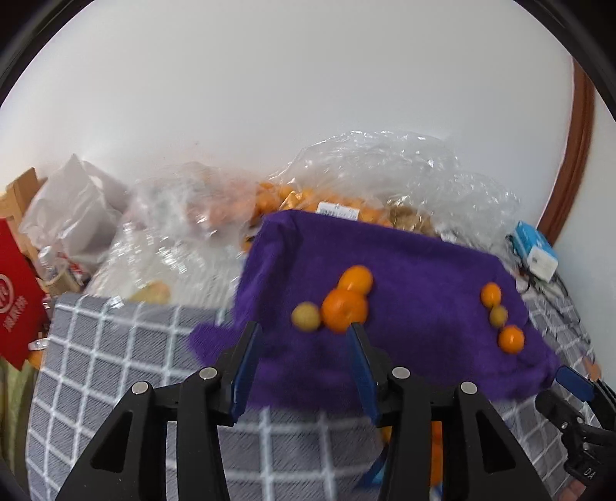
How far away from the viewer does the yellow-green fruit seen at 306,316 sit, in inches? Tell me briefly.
The distance from the camera to the yellow-green fruit seen at 306,316 is 7.7 in.
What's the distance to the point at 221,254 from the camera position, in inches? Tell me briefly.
From the lens, the point at 221,254 is about 9.7 in away.
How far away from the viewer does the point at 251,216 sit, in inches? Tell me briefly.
From the lens, the point at 251,216 is about 10.7 in away.
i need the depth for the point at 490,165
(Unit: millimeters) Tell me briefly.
Measured from the camera, the point at 490,165 is 347 mm away.
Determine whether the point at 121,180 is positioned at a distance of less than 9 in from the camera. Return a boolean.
False
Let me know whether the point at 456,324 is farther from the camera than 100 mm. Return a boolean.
True
